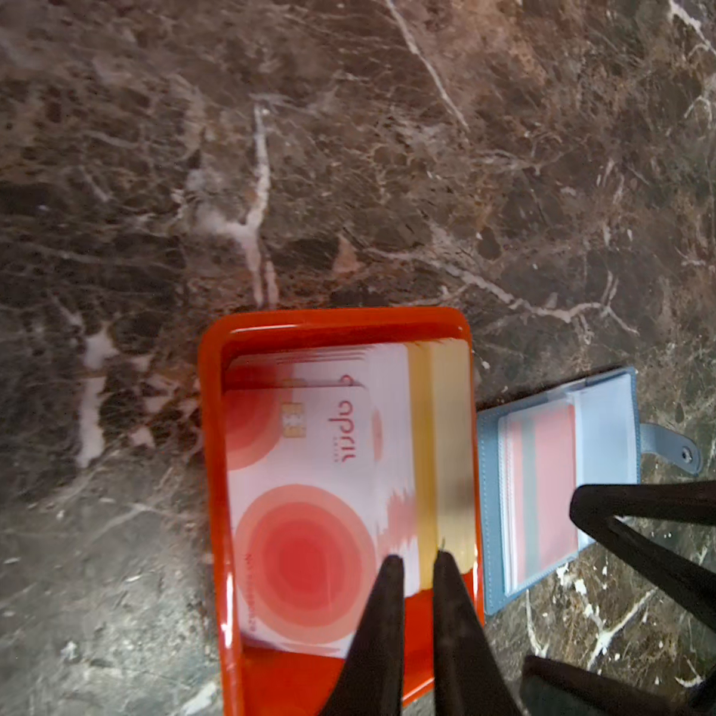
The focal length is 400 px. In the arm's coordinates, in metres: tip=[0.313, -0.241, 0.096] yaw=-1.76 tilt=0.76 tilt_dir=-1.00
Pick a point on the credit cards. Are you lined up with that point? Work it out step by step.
Credit cards: at (306, 496)
Going straight down, the gripper lands at: (328, 512)
Gap right in the image ≈ -0.005 m
Gap up in the image ≈ 0.004 m
Image right, in the arm's axes = (cos(yaw), sin(yaw)) = (cos(-1.76), sin(-1.76)) = (-0.188, -0.982)
Image up, in the arm's axes = (-sin(yaw), cos(yaw)) = (0.982, -0.188)
Move = gap right * image right + gap up * image up = -0.005 * (-0.188, -0.982) + 0.004 * (0.982, -0.188) = (0.005, 0.004) m
New position = tip + move = (0.313, -0.241) + (0.005, 0.004) = (0.318, -0.237) m
Distance to move = sqrt(0.005^2 + 0.004^2) = 0.006 m
Lined up (within 0.02 m)? 0.006 < 0.02, so yes
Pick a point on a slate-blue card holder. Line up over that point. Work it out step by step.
Slate-blue card holder: at (607, 403)
Going straight down, the gripper lands at: (328, 512)
Gap right in the image ≈ 0.208 m
Gap up in the image ≈ 0.018 m
Image right, in the arm's axes = (cos(yaw), sin(yaw)) = (cos(-1.76), sin(-1.76)) = (-0.188, -0.982)
Image up, in the arm's axes = (-sin(yaw), cos(yaw)) = (0.982, -0.188)
Move = gap right * image right + gap up * image up = 0.208 * (-0.188, -0.982) + 0.018 * (0.982, -0.188) = (-0.021, -0.208) m
New position = tip + move = (0.313, -0.241) + (-0.021, -0.208) = (0.292, -0.449) m
Distance to move = sqrt((-0.021)^2 + (-0.208)^2) = 0.209 m
Lined up before moving (within 0.02 m)? 0.209 >= 0.02, so no
